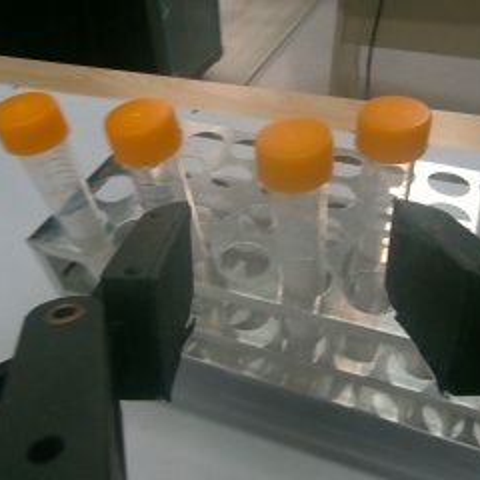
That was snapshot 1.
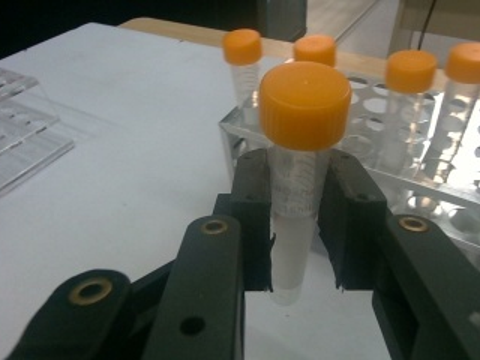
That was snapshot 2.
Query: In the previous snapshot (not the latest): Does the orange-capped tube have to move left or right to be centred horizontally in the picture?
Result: right
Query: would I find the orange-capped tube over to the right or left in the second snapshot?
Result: right
